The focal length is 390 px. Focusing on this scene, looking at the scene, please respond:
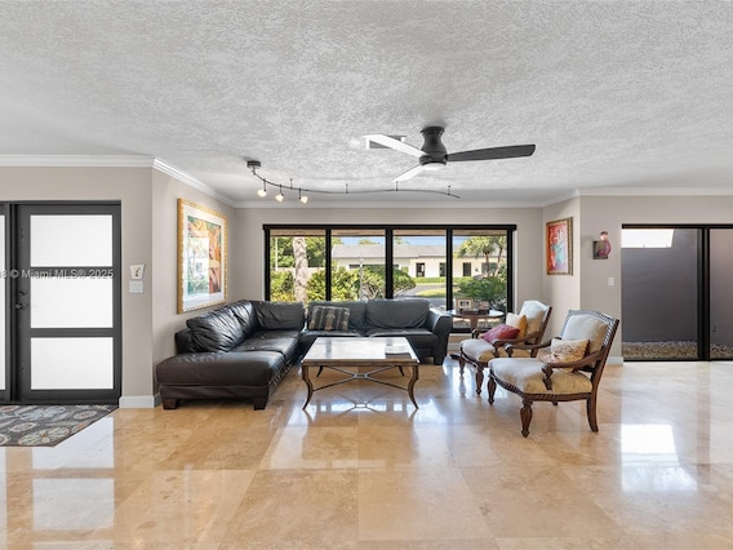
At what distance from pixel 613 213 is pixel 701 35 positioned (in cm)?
424

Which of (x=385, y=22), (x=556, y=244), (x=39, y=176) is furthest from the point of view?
(x=556, y=244)

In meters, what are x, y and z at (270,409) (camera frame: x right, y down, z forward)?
(-0.94, 1.32, 3.75)

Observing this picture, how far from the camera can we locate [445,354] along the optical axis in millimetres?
5665

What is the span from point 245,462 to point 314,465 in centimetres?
49

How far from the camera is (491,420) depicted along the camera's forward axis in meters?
3.50

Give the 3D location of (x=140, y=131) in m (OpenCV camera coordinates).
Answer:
(-1.86, -1.18, 3.13)

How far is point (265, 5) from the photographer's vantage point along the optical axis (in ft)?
5.46

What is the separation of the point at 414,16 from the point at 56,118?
279cm

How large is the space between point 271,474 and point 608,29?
10.4ft

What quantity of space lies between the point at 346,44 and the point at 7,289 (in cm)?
432

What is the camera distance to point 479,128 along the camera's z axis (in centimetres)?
311

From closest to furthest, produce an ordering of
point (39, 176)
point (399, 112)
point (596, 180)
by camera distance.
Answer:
1. point (399, 112)
2. point (39, 176)
3. point (596, 180)

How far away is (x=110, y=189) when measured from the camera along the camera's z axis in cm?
390

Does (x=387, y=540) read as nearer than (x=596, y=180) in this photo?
Yes

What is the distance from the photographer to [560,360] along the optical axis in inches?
134

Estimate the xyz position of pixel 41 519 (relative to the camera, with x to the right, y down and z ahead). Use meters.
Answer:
(-1.80, 1.36, 2.11)

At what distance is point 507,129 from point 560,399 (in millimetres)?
2266

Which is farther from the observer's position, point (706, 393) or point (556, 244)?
point (556, 244)

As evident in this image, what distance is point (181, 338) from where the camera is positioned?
13.9 feet

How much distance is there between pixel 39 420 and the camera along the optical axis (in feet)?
11.5

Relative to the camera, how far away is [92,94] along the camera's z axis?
2.49m

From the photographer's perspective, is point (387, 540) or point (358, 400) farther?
point (358, 400)
